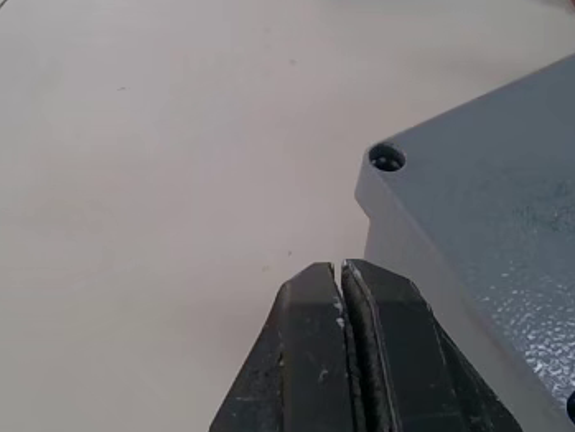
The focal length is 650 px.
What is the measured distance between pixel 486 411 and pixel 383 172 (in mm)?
65

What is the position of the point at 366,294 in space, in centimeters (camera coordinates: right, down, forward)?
(1.0, 1.0, 8.2)

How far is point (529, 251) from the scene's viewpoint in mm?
114

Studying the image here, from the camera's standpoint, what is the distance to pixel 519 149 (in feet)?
0.415

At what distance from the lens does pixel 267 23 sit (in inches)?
8.71

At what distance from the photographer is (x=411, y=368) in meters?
0.067

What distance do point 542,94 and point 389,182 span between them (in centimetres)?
4.0

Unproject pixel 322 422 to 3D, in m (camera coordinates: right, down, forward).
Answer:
(0.003, 0.020, 0.061)

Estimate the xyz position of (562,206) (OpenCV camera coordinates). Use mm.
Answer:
(50, -2, 119)

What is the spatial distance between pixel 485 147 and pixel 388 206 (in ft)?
0.075

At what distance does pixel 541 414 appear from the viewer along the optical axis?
103 millimetres

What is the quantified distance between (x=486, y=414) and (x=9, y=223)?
5.89 inches

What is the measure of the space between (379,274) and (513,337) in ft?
0.095

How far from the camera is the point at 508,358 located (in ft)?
0.346

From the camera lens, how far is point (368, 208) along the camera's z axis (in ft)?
0.432

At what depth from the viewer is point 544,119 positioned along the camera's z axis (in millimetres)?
131

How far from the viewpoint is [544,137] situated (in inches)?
5.05
